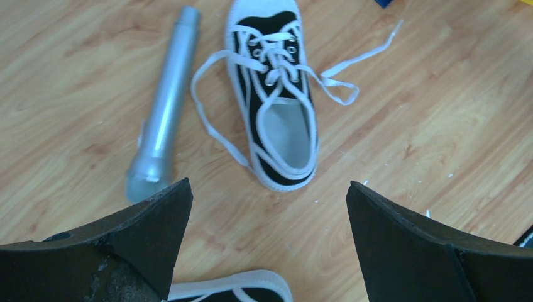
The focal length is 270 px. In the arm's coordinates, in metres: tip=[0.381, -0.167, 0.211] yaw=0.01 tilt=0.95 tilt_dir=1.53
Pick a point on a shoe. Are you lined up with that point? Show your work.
Shoe: pixel (258, 285)
Going straight down, the gripper lands at: (258, 176)
Error right in the image ≈ 0.002 m
Error up in the image ≈ -0.122 m
Image right, in the arm's axes = (cos(yaw), sin(yaw)) = (cos(0.01), sin(0.01)) = (1.000, 0.010)
Image up, in the arm's axes = (-sin(yaw), cos(yaw)) = (-0.010, 1.000)
Move = error right × image right + error up × image up = 0.002 × (1.000, 0.010) + (-0.122) × (-0.010, 1.000) = (0.003, -0.122) m
Target = tip + move = (0.381, -0.167) + (0.003, -0.122) = (0.384, -0.289) m
Length of the move = √(0.003² + (-0.122)²) = 0.122 m
Lined up (within 0.02 m)? 0.122 ≥ 0.02, so no
